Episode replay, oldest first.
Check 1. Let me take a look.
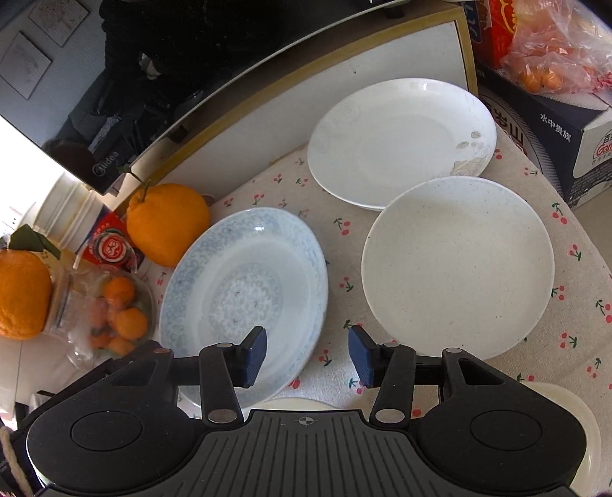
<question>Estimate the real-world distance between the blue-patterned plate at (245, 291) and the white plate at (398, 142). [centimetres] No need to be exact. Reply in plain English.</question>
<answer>It's about 20 cm.</answer>
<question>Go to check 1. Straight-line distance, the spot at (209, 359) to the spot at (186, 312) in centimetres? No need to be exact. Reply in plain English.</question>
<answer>Close to 21 cm.</answer>
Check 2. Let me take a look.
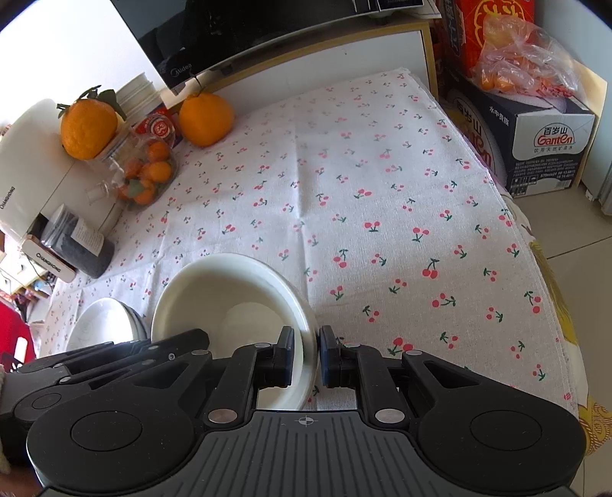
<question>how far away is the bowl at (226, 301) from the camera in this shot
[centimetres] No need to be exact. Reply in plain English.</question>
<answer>Maybe 17 cm.</answer>
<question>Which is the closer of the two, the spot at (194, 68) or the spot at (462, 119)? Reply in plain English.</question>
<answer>The spot at (194, 68), by the look of it.</answer>
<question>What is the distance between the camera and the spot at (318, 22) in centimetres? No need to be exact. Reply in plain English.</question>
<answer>About 32 cm from the camera.</answer>
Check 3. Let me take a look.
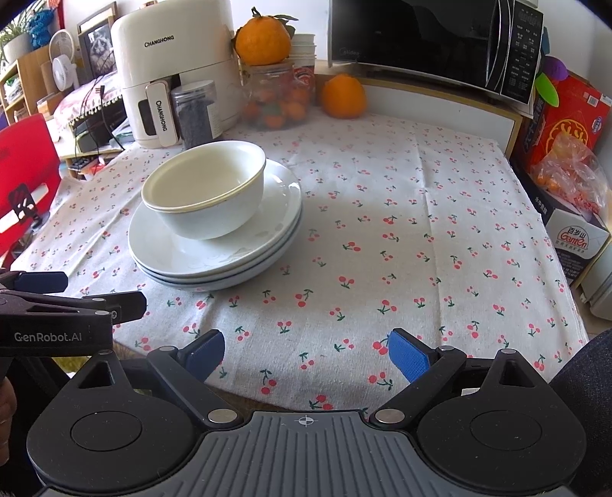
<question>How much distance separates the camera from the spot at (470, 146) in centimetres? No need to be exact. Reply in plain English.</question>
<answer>Roughly 48 cm from the viewpoint.</answer>
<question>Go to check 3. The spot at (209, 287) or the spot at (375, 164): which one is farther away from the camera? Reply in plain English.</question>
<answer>The spot at (375, 164) is the farther one.</answer>
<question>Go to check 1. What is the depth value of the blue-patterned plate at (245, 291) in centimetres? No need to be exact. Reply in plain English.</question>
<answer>About 25 cm.</answer>
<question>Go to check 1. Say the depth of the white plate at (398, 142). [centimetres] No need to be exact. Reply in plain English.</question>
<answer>Depth: 25 cm.</answer>
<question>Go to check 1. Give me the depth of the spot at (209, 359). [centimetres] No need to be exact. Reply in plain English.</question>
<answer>Around 8 cm.</answer>
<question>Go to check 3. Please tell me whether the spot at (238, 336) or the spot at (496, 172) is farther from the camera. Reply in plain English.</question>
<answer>The spot at (496, 172) is further away.</answer>
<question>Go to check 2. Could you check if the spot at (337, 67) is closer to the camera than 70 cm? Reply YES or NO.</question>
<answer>YES</answer>
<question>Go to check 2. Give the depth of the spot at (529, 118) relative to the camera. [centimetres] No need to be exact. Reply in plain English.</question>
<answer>About 36 cm from the camera.</answer>
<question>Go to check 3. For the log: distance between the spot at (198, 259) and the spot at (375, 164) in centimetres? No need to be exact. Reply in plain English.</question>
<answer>My estimate is 29 cm.</answer>
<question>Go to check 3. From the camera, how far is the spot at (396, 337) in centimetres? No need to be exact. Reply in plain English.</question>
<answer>12 cm from the camera.</answer>
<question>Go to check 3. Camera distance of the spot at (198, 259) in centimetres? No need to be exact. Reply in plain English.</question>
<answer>24 cm.</answer>
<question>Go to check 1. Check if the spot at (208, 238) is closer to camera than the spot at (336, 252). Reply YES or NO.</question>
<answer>NO</answer>
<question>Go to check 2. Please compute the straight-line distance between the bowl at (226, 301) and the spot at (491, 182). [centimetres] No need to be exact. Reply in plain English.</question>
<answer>approx 25 cm</answer>
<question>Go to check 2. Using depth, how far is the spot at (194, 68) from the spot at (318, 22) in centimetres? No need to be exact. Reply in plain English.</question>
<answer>I get 21 cm.</answer>
